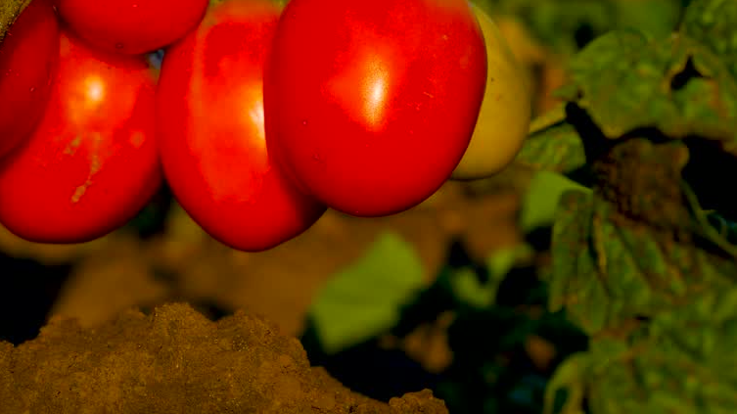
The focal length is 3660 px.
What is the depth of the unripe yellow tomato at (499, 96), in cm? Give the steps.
Opposite edges: (483, 11), (463, 180)
Actual span ≈ 4.1 cm
Apparent span = sqrt((483 - 463)^2 + (180 - 11)^2) = 170 px
Depth = focal length * actual span / apparent span = 3660 * 4.1 / 170 = 88.3 cm
